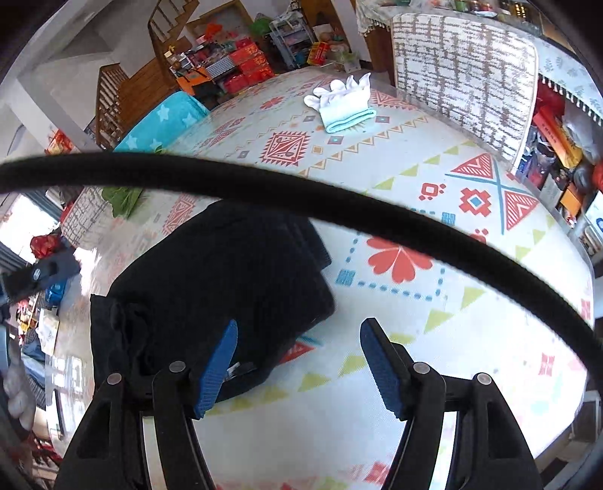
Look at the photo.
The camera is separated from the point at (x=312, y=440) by 145 mm.
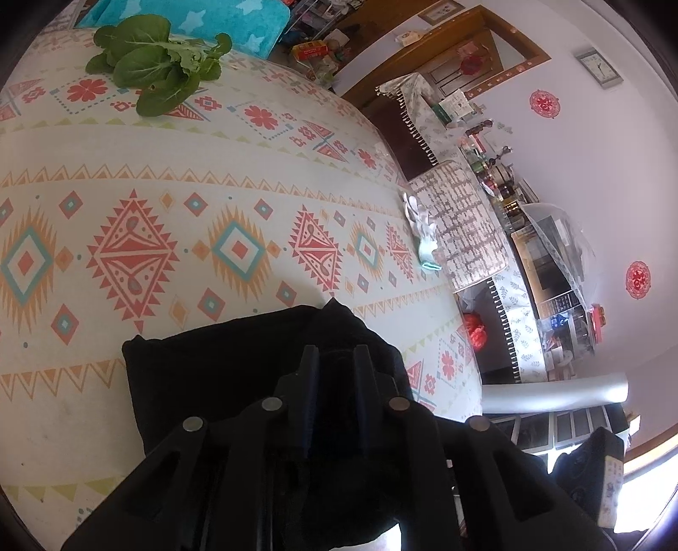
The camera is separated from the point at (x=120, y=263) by 131 mm.
